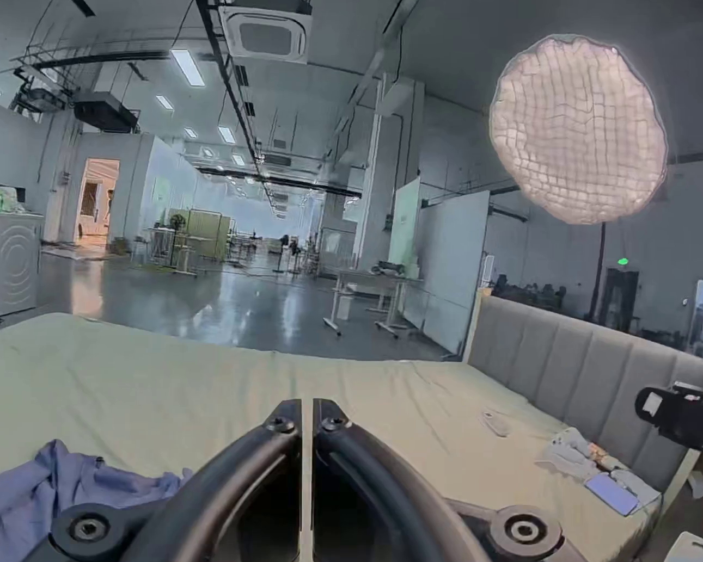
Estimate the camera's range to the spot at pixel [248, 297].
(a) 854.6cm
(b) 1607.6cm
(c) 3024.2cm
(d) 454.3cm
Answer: d
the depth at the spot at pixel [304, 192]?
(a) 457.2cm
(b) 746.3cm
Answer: b
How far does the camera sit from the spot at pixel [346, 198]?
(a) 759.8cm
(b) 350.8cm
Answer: a
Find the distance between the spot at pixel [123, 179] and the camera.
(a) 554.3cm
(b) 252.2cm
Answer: a
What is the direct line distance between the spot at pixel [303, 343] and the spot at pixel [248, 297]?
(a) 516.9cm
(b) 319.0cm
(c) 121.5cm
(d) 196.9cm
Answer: d
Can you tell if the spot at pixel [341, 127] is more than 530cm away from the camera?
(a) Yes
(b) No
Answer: a
